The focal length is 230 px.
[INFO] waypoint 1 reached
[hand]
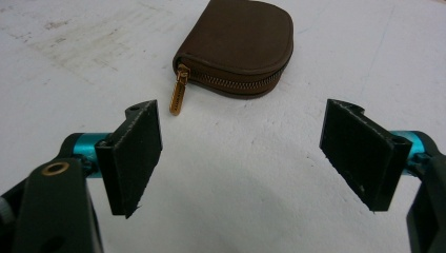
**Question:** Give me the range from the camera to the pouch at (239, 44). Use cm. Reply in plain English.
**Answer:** The pouch at (239, 44) appears at a camera distance of 17.5 cm.

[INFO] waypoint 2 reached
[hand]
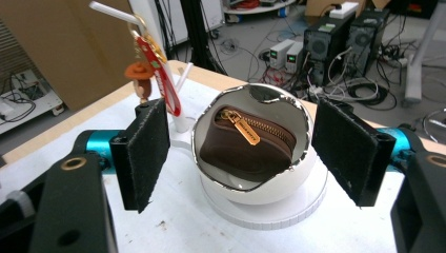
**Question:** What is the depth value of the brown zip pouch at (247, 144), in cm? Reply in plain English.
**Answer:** The range from the camera to the brown zip pouch at (247, 144) is 19.5 cm.

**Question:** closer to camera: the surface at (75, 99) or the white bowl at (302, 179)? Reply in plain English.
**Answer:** Comparing how far the surface at (75, 99) and the white bowl at (302, 179) are from the camera, the nearer is the white bowl at (302, 179).

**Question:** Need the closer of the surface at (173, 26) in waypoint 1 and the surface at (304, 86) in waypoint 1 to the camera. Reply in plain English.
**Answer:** The surface at (173, 26) in waypoint 1 and the surface at (304, 86) in waypoint 1 differ in depth, and the closer of them is the surface at (304, 86) in waypoint 1.

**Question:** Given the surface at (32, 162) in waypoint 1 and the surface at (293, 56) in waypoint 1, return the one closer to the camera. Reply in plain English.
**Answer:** Looking at the surface at (32, 162) in waypoint 1 and the surface at (293, 56) in waypoint 1, what sits nearer the lens is the surface at (32, 162) in waypoint 1.

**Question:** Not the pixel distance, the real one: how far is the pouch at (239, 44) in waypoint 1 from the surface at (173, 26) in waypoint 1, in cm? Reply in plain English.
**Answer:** A string stretched from the pouch at (239, 44) in waypoint 1 to the surface at (173, 26) in waypoint 1 would measure 9.8 cm.

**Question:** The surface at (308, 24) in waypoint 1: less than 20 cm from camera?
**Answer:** No

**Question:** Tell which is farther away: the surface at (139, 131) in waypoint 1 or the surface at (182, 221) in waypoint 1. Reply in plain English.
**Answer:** From the camera's viewpoint, the farther of the surface at (139, 131) in waypoint 1 and the surface at (182, 221) in waypoint 1 is the surface at (182, 221) in waypoint 1.

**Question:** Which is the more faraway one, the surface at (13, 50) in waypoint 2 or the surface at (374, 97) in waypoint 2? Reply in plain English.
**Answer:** From the camera's viewpoint, the farther of the surface at (13, 50) in waypoint 2 and the surface at (374, 97) in waypoint 2 is the surface at (13, 50) in waypoint 2.

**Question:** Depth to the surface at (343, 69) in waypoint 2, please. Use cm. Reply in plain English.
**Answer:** The distance between the lens and the surface at (343, 69) in waypoint 2 is 146.4 cm.

